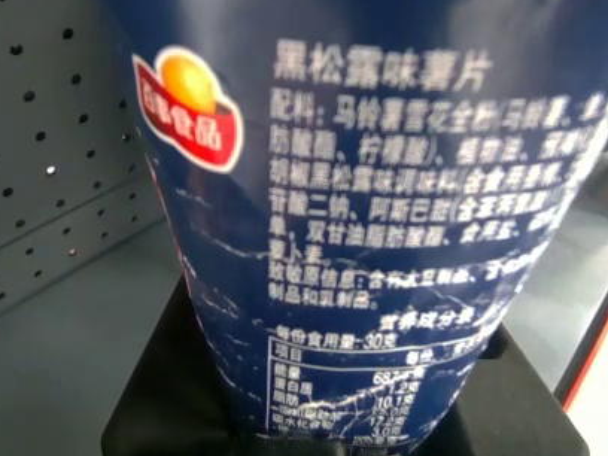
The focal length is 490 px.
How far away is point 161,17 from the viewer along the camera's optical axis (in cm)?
3.6

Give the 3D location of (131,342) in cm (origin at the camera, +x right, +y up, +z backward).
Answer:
(-10.8, -7.2, -30.6)

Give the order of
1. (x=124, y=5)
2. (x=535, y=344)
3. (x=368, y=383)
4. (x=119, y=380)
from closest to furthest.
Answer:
(x=124, y=5)
(x=368, y=383)
(x=119, y=380)
(x=535, y=344)

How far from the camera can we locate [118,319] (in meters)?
0.31

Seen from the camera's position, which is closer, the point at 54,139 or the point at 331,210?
the point at 331,210

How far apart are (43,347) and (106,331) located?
3.7 cm

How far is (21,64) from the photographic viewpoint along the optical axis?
21.3cm

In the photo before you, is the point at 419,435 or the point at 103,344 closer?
the point at 419,435

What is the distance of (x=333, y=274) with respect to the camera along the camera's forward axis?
4.7 cm

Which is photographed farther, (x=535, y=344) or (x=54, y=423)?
(x=535, y=344)

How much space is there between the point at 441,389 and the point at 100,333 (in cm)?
28.6

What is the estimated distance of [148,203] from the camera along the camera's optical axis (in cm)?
34.4

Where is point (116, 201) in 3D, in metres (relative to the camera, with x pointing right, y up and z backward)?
(-0.122, 0.017, -0.317)

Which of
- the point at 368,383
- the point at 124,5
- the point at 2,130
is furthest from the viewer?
the point at 2,130

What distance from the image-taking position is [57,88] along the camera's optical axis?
23.5cm

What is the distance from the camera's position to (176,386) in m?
0.07

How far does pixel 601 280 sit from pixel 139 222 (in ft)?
1.29

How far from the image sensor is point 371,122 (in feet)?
0.12

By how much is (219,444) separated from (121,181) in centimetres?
26.9

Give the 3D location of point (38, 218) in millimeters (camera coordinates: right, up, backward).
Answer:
(-152, 6, -274)

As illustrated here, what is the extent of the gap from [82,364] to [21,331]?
0.04 m

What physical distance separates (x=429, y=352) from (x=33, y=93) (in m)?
0.23

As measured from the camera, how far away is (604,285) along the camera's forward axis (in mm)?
440
